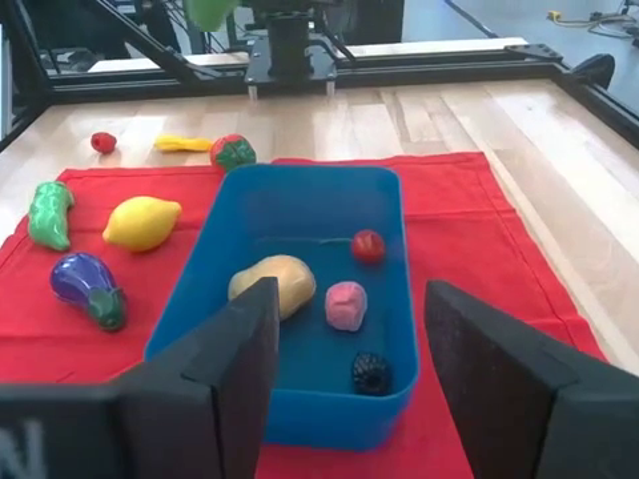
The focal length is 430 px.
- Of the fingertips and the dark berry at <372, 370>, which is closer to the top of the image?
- the fingertips
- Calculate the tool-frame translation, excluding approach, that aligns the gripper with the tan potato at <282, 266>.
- left by 2.9 centimeters / down by 6.1 centimeters
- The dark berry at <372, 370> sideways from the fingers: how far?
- right by 2.4 centimeters
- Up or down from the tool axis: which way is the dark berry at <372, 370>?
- down
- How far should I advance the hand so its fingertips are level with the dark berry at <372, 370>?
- 10.5 centimeters
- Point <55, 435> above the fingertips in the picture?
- no
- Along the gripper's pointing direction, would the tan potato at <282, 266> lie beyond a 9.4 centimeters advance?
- yes
